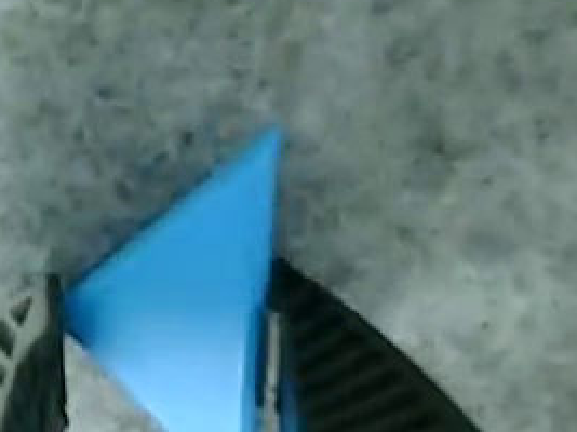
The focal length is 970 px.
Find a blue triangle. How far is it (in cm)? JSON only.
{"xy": [169, 314], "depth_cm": 11.4}
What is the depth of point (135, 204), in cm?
11.3
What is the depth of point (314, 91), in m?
0.107
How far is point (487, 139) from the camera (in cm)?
10.9
